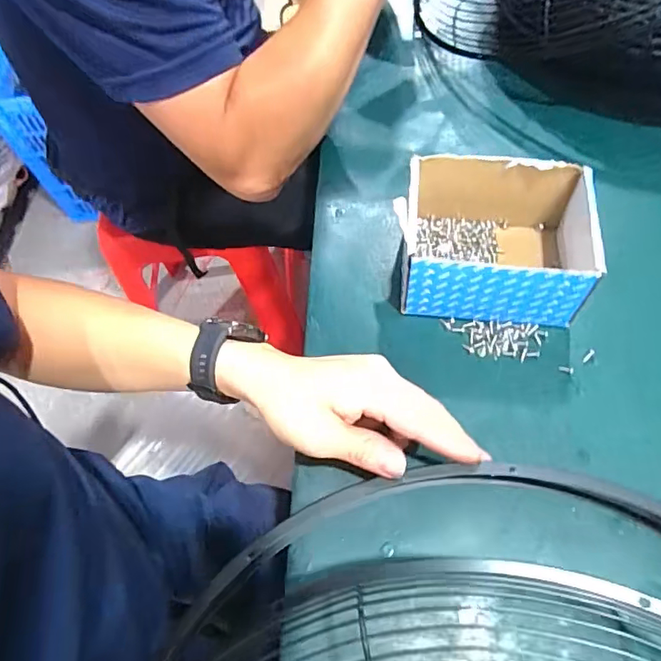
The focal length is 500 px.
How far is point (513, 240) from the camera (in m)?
0.360
